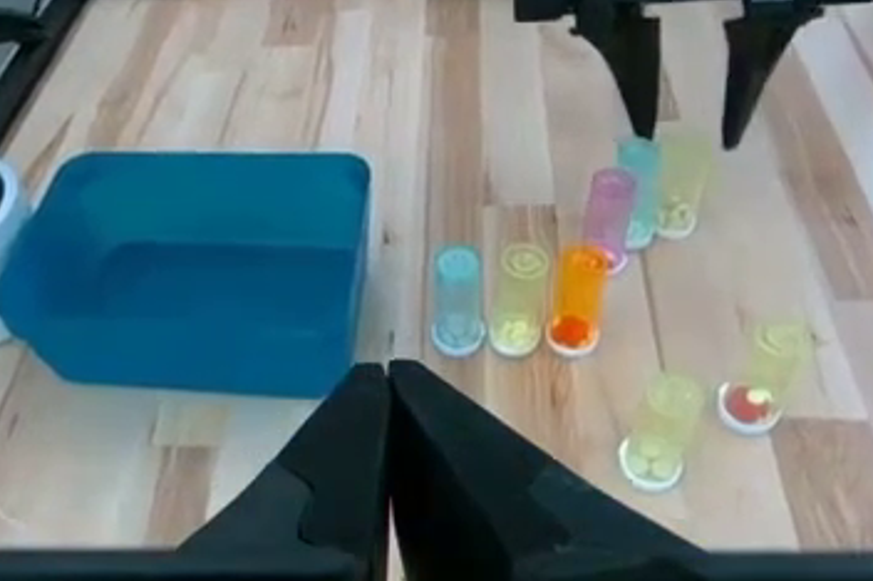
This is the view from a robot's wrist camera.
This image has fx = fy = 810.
Would you say the basket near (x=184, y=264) is less than 94 cm from the gripper's fingertips?
A) No B) Yes
B
